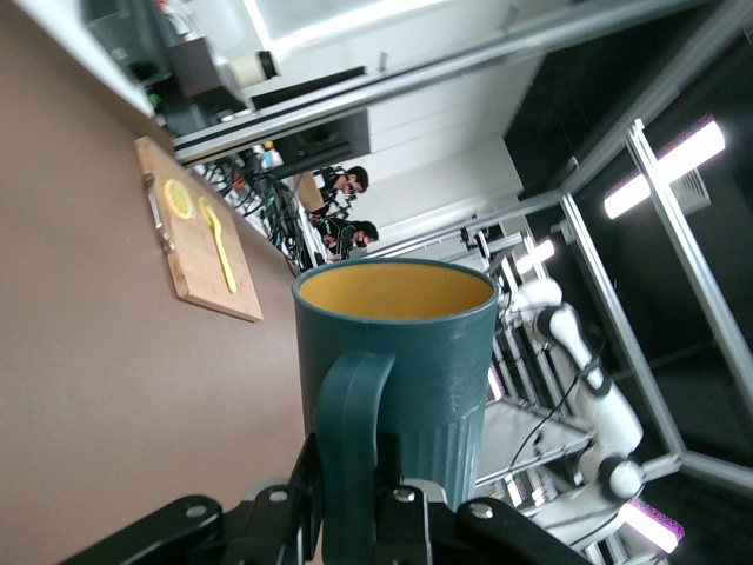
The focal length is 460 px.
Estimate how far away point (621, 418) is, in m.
1.140
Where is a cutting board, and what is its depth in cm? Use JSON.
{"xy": [200, 279], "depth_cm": 64.8}
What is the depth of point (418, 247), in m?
1.978
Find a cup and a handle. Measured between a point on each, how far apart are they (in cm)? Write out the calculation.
Cup: at (395, 332), depth ≈ 13.7 cm
Handle: at (357, 377), depth ≈ 13.2 cm
Difference in the image plane ≈ 1.7 cm
Depth difference = 13.7 − 13.2 = 0.5 cm
Straight-line distance = √(difference in the image plane² + depth difference²) = √(1.7² + 0.5²) = 1.8 cm
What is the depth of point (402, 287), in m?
0.200
